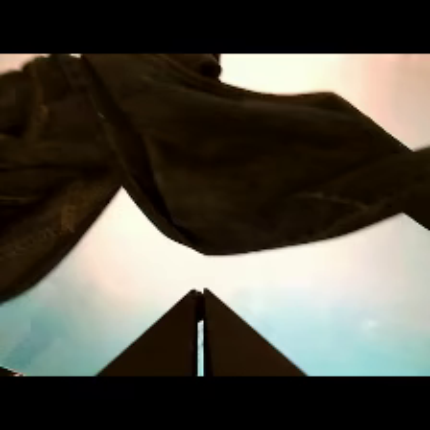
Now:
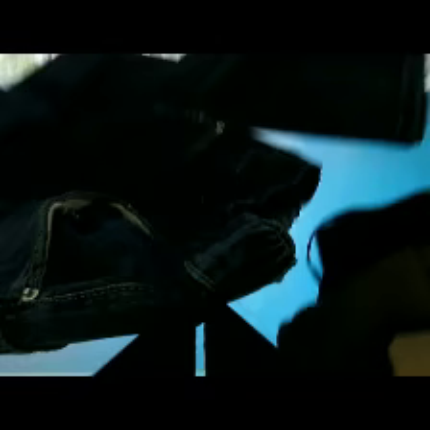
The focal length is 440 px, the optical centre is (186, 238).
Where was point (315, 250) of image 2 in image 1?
out of view
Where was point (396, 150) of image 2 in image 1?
out of view
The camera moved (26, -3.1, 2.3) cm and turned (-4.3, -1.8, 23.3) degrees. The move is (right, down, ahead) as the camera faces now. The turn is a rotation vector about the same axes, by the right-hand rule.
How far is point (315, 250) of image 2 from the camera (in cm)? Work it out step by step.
Same point in image 1: out of view, so can't triangulate
Estimated depth ≈ 46.8 cm
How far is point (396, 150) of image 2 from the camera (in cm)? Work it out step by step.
Same point in image 1: out of view, so can't triangulate
Estimated depth ≈ 45.8 cm
